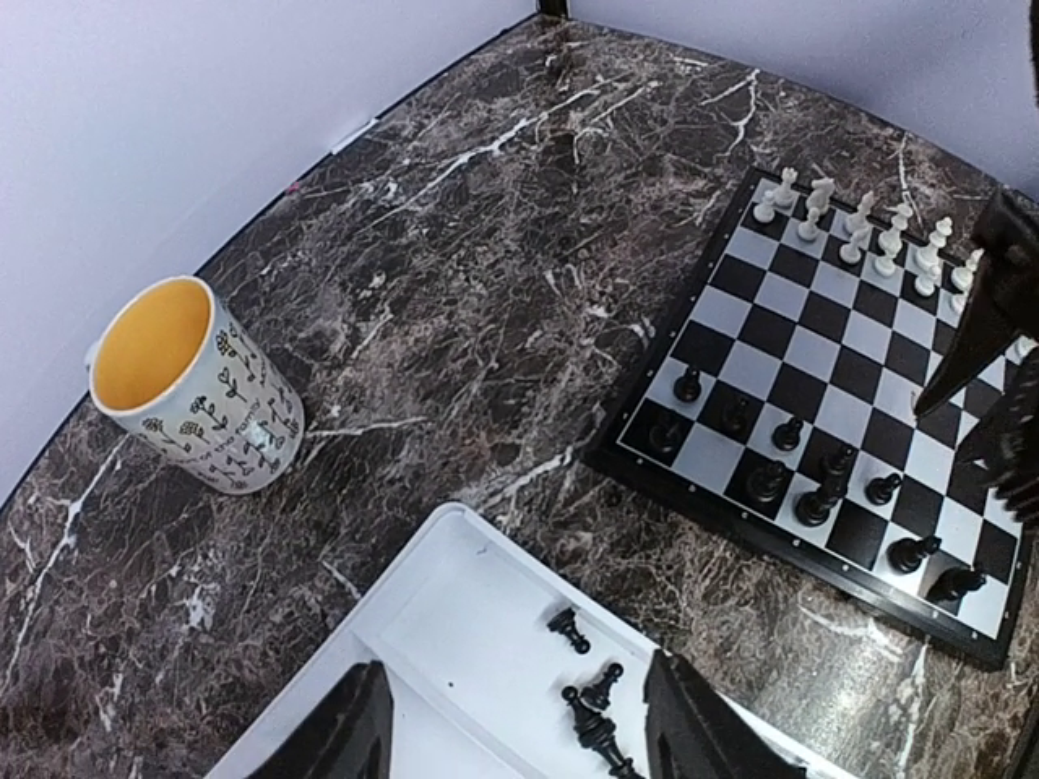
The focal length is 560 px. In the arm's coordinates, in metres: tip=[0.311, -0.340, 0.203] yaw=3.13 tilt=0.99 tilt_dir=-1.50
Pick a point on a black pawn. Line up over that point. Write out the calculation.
Black pawn: pixel (906, 552)
Going straight down, the gripper lands at: (567, 697)
Error right in the picture ≈ 0.182 m
Error up in the picture ≈ 0.046 m
Picture right, in the arm's axes = (cos(yaw), sin(yaw)) = (cos(3.13), sin(3.13)) = (-1.000, 0.012)
Picture up, in the arm's axes = (-sin(yaw), cos(yaw)) = (-0.012, -1.000)
Move = error right × picture right + error up × picture up = 0.182 × (-1.000, 0.012) + 0.046 × (-0.012, -1.000) = (-0.183, -0.044) m
New position = tip + move = (0.311, -0.340) + (-0.183, -0.044) = (0.128, -0.384) m
Distance to move = √((-0.183)² + (-0.044)²) = 0.188 m
Lined up already (within 0.02 m)? 0.188 ≥ 0.02, so no
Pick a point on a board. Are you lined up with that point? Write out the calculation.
Board: pixel (796, 331)
Going straight down, the gripper lands at: (567, 697)
Error right in the picture ≈ 0.157 m
Error up in the picture ≈ 0.193 m
Picture right, in the arm's axes = (cos(yaw), sin(yaw)) = (cos(3.13), sin(3.13)) = (-1.000, 0.012)
Picture up, in the arm's axes = (-sin(yaw), cos(yaw)) = (-0.012, -1.000)
Move = error right × picture right + error up × picture up = 0.157 × (-1.000, 0.012) + 0.193 × (-0.012, -1.000) = (-0.159, -0.191) m
New position = tip + move = (0.311, -0.340) + (-0.159, -0.191) = (0.152, -0.531) m
Distance to move = √((-0.159)² + (-0.191)²) = 0.249 m
Lined up (within 0.02 m)? 0.249 ≥ 0.02, so no
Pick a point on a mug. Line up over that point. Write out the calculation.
Mug: pixel (146, 380)
Going straight down, the gripper lands at: (567, 697)
Error right in the picture ≈ -0.231 m
Error up in the picture ≈ 0.156 m
Picture right, in the arm's axes = (cos(yaw), sin(yaw)) = (cos(3.13), sin(3.13)) = (-1.000, 0.012)
Picture up, in the arm's axes = (-sin(yaw), cos(yaw)) = (-0.012, -1.000)
Move = error right × picture right + error up × picture up = -0.231 × (-1.000, 0.012) + 0.156 × (-0.012, -1.000) = (0.229, -0.159) m
New position = tip + move = (0.311, -0.340) + (0.229, -0.159) = (0.540, -0.499) m
Distance to move = √(0.229² + (-0.159)²) = 0.279 m
Lined up already (within 0.02 m)? 0.279 ≥ 0.02, so no
